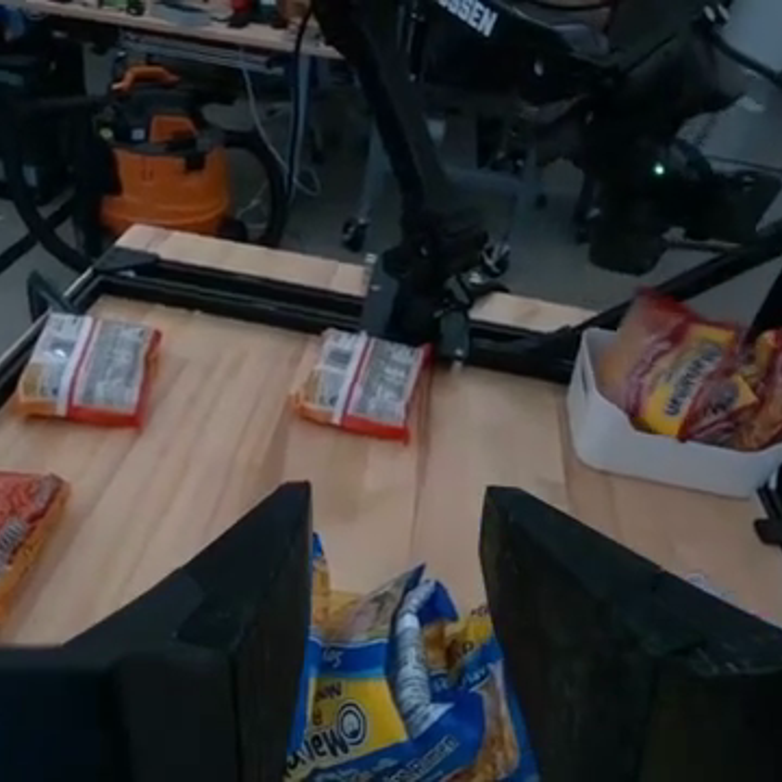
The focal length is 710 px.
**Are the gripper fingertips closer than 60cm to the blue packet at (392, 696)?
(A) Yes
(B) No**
A

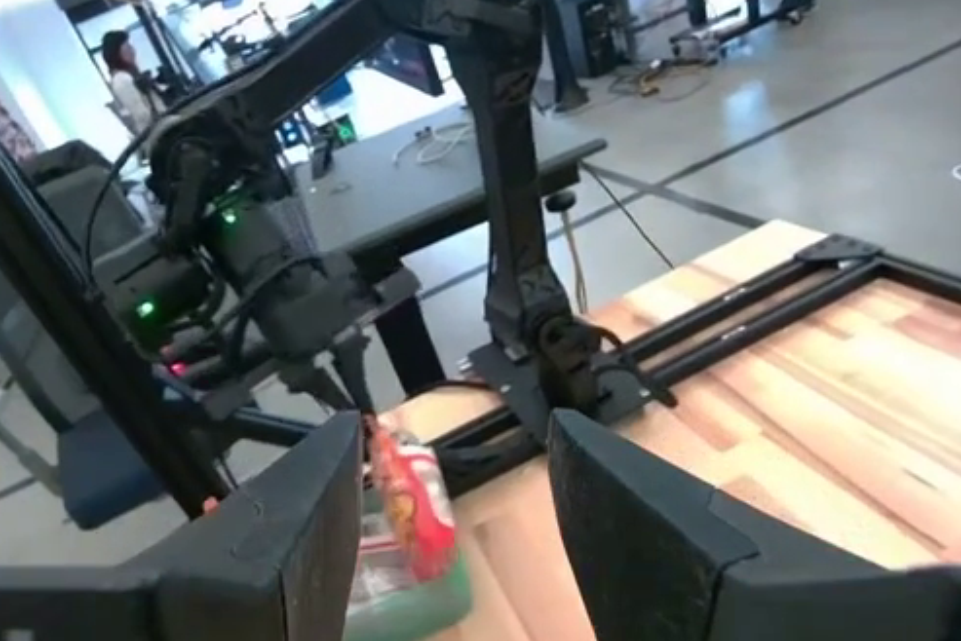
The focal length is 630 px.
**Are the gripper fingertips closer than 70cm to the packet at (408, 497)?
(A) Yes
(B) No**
A

